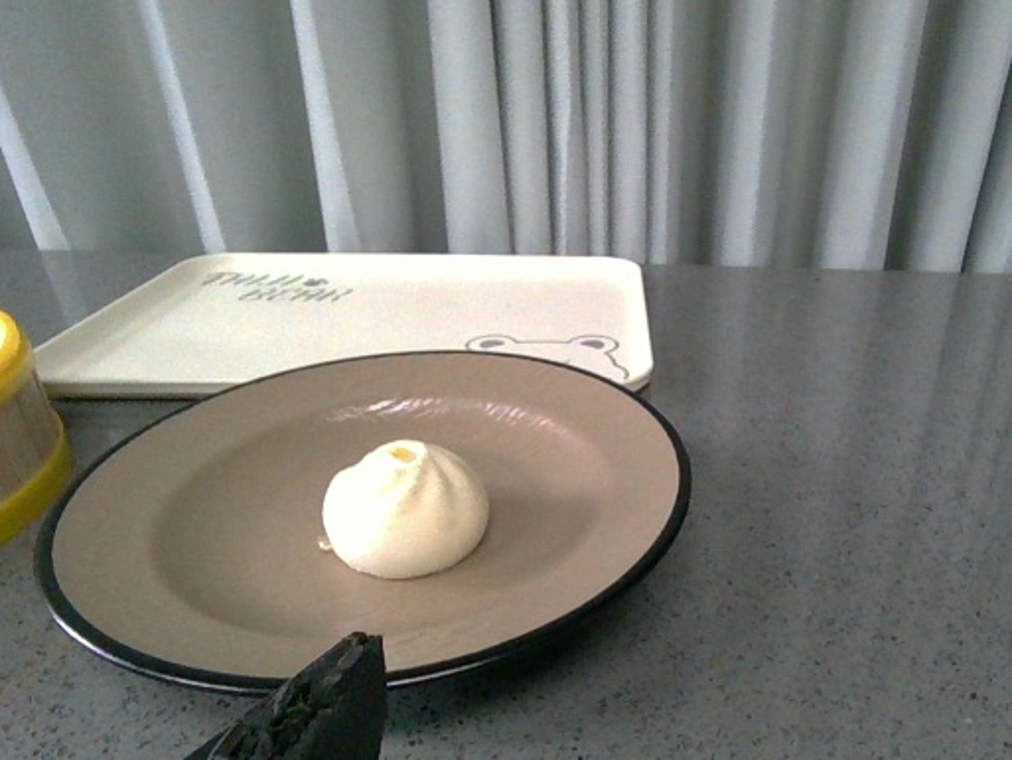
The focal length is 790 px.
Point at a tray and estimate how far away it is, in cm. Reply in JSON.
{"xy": [352, 316], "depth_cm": 58.5}
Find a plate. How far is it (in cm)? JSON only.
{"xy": [194, 533], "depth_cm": 28.7}
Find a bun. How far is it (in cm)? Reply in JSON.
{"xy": [405, 508], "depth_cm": 26.5}
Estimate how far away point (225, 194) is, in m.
0.692
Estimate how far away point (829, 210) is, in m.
0.718
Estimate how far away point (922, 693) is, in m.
0.263
